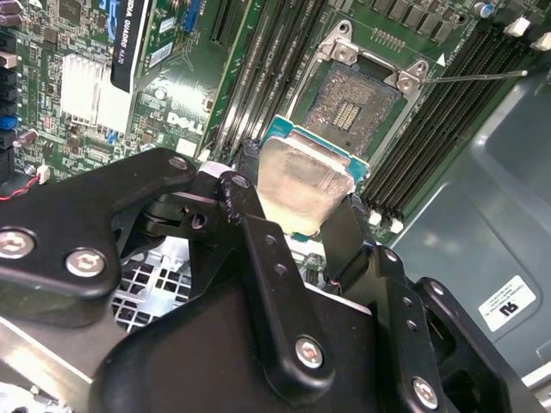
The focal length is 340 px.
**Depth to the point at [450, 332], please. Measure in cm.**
9.8

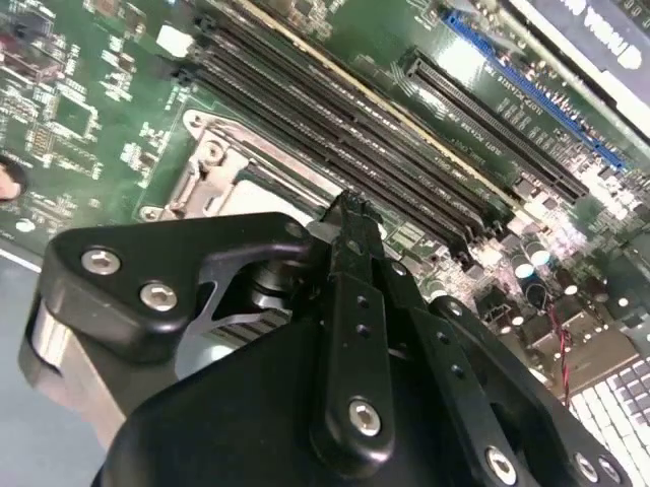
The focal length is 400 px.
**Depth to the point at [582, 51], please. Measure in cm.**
8.1

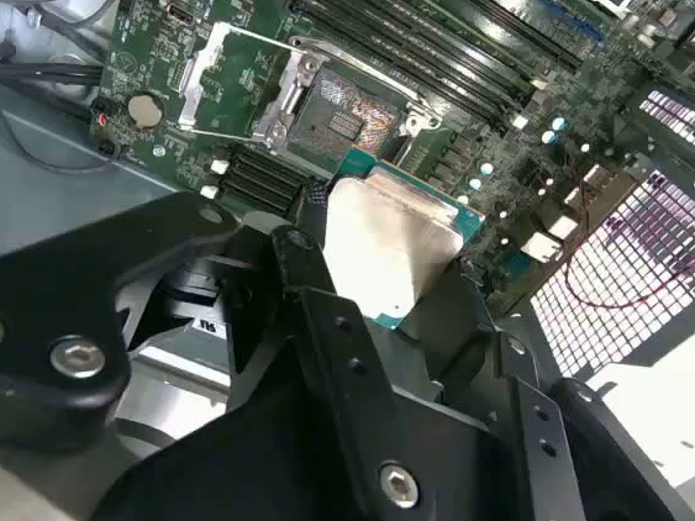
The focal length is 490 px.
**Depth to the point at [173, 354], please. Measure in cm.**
22.0

